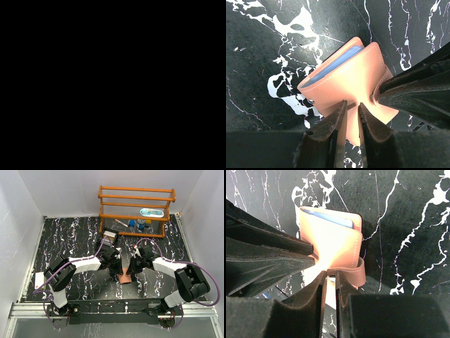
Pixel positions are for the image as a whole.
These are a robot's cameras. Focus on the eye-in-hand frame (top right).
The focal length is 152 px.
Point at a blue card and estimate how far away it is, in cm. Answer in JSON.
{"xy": [330, 66], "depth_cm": 13.3}
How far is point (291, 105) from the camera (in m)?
0.136
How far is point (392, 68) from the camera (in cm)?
18.6
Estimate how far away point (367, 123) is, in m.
0.089
